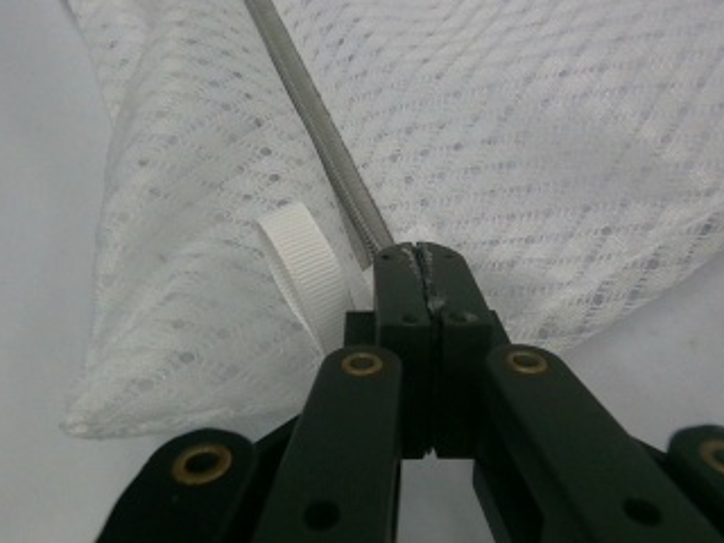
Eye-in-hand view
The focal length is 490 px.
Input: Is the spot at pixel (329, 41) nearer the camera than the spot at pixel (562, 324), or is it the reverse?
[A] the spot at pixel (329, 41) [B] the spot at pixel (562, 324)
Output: B
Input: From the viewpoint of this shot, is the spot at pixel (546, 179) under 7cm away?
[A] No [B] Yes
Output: A
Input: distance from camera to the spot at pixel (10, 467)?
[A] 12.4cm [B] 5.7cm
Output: A
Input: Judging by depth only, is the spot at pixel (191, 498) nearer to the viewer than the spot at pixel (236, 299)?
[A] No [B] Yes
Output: B
